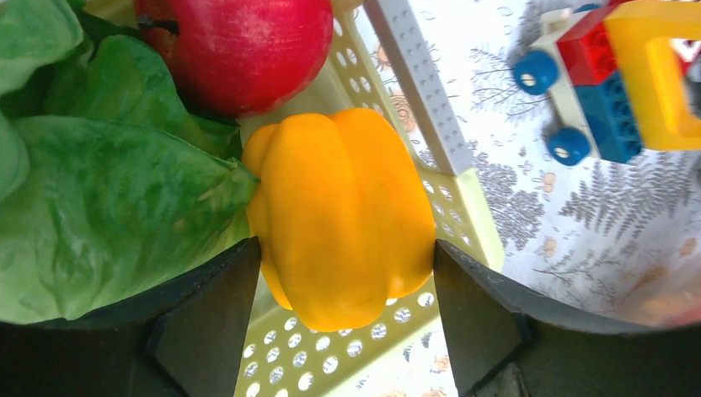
**Distance of the yellow pepper at (337,189) relative to the pale green basket at (417,79)?**
5.4 centimeters

**Say the depth of the spot at (50,297).**
11.1 centimeters

**Which of the spot at (548,83) or the spot at (161,32) is the shorter distance from the camera?**
the spot at (161,32)

**Seen from the camera, which is farther off, the pale green basket at (417,79) or the spot at (94,120)?**
the pale green basket at (417,79)

